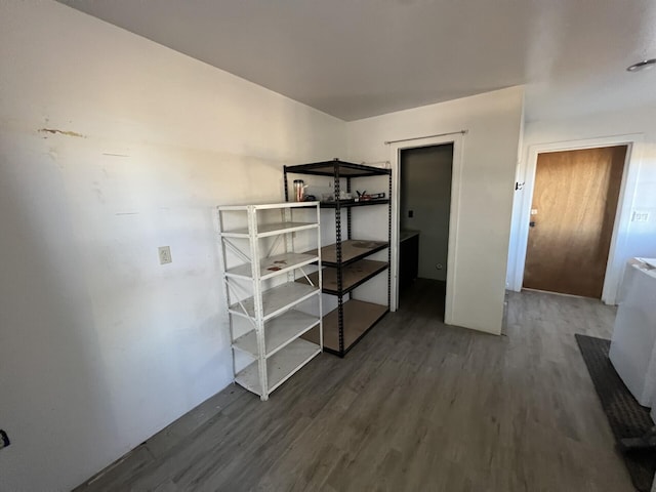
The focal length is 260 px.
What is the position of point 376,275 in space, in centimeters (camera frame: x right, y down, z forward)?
(59, 35, 317)

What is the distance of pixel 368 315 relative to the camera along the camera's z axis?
3080mm

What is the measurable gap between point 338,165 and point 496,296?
6.60ft

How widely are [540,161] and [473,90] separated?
2.15m

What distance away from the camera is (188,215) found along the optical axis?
169 centimetres

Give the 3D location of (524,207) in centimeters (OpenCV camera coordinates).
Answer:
(271, -53, 361)

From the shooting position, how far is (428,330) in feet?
9.16

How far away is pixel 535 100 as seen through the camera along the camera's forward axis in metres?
2.59

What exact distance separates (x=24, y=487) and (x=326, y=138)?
10.4ft

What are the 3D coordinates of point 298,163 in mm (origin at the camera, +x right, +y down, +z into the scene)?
(-285, -804, 2551)

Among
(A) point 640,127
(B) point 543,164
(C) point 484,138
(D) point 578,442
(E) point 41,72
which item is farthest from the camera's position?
(B) point 543,164

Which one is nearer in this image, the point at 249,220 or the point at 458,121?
the point at 249,220

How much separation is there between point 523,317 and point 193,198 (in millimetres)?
3603

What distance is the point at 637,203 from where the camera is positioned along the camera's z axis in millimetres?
3070

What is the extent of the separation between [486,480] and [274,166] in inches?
96.7

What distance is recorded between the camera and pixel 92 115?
4.24 feet

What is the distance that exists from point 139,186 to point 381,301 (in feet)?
9.12

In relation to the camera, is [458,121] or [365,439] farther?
[458,121]

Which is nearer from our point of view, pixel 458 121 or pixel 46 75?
pixel 46 75

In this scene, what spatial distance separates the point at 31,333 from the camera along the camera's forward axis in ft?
3.90

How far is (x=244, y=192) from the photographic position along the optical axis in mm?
2035

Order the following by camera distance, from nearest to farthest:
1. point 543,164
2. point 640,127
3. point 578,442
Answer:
1. point 578,442
2. point 640,127
3. point 543,164

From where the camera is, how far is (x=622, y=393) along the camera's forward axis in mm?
1857
